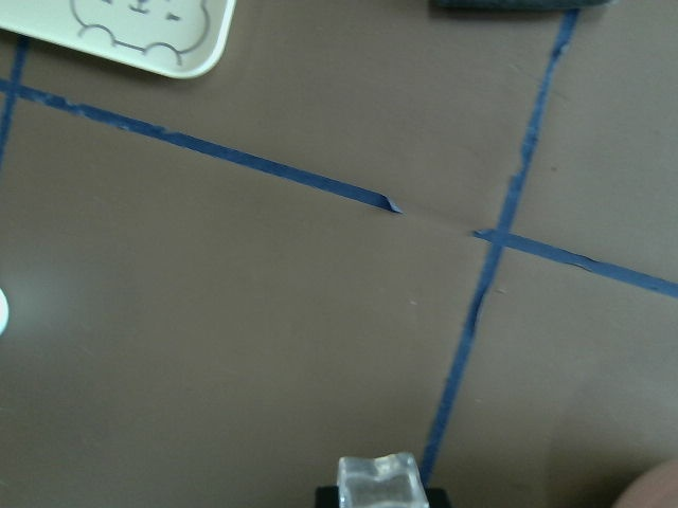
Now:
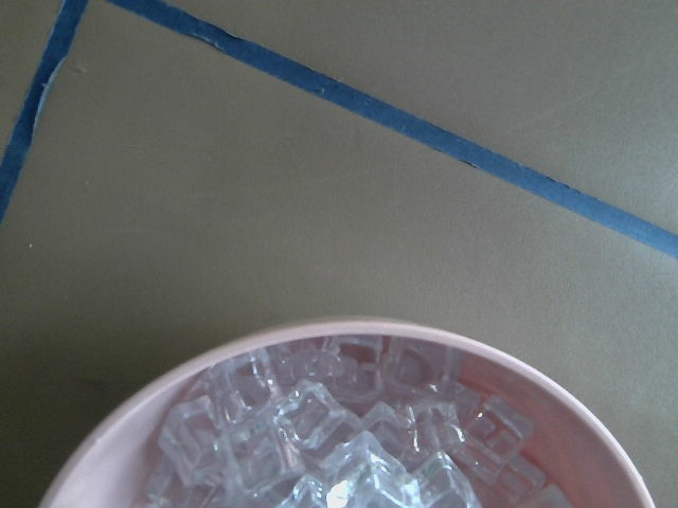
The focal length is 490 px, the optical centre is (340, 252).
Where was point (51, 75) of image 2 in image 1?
[483, 296]
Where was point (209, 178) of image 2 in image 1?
[586, 349]
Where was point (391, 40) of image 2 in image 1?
out of view
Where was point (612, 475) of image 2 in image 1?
out of view
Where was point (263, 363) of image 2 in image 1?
out of view
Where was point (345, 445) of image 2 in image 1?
out of view
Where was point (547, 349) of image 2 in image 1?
out of view
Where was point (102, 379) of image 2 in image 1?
[523, 482]
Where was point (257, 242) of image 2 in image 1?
[621, 387]
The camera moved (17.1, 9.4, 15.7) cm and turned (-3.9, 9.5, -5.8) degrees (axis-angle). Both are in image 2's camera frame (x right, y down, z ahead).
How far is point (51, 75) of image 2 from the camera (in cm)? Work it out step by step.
Match in image 1: (483, 296)
Lens distortion: small
With the camera's turn undone = (483, 296) rotated by (3.9, -9.5, 5.8) degrees = (395, 271)
Parallax in x = 395 - 51 = 344 px
Pixels from centre = 395 - 340 = 55 px
Depth = (focal length * move right - pixels from centre * move ahead) / parallax = (490 * 17.1 - 55 * 15.7) / 344 = (8379 - 863.5) / 344 = 7515.5 / 344 = 21.8 cm
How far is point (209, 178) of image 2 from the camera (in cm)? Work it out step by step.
Match in image 1: (586, 349)
Lens distortion: small
With the camera's turn undone = (586, 349) rotated by (3.9, -9.5, 5.8) degrees = (481, 328)
Parallax in x = 481 - 209 = 272 px
Pixels from centre = 481 - 340 = 141 px
Depth = (focal length * move right - pixels from centre * move ahead) / parallax = (490 * 17.1 - 141 * 15.7) / 272 = (8379 - 2213.7) / 272 = 6165.3 / 272 = 22.7 cm
